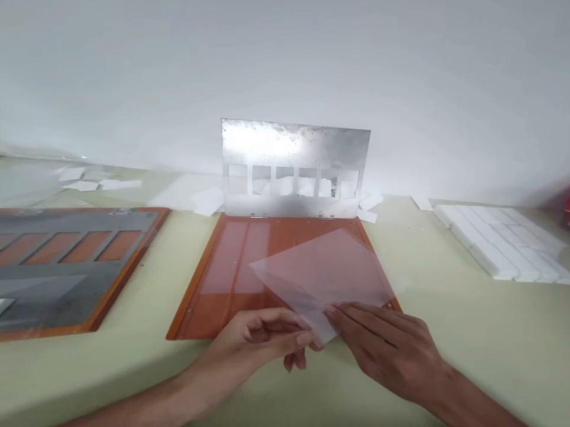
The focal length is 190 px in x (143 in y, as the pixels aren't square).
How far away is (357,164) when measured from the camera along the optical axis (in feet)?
1.224

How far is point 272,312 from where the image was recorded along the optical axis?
0.714 ft

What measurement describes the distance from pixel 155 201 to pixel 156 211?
0.050m

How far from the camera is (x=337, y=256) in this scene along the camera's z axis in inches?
12.91

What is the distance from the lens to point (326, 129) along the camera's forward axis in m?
0.353

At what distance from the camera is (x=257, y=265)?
312mm

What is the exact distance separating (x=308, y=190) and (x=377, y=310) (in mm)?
307

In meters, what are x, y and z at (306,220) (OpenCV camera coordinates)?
(0.049, 0.022, 0.409)

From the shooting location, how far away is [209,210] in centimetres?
41.4

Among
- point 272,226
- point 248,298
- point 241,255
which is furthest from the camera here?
point 272,226

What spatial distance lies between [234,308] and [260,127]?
0.392 meters

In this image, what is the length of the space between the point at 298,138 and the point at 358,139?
0.121m

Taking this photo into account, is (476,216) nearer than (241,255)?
No

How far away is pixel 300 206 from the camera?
0.404m

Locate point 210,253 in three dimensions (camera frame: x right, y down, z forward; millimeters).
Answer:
(-127, 90, 335)

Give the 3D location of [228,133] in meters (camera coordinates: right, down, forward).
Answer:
(-0.102, -0.194, 0.352)

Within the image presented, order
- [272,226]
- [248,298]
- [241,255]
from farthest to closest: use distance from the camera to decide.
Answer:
[272,226], [241,255], [248,298]

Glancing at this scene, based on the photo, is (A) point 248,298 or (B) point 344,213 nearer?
(A) point 248,298

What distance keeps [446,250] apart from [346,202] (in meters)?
0.253

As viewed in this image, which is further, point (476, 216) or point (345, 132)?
point (476, 216)

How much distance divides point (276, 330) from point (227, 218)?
27.0cm

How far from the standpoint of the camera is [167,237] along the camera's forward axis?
0.369m

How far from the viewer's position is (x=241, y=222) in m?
0.398
